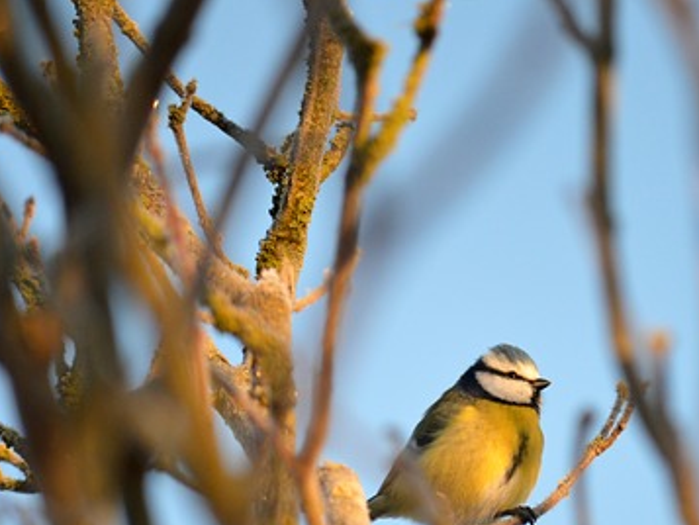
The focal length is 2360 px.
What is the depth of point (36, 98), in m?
0.417
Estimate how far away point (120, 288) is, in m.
0.420
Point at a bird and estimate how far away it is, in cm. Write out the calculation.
Position in the image: (472, 449)
Edge pixels: (418, 520), (535, 363)
Size in pixels = √((535 - 418)² + (520 - 363)²) = 196 px
Physical size ≈ 7.9 cm
Depth = focal length × physical size / size in pixels = 2360 × 7.9 / 196 = 95.1 cm
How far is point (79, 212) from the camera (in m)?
0.419
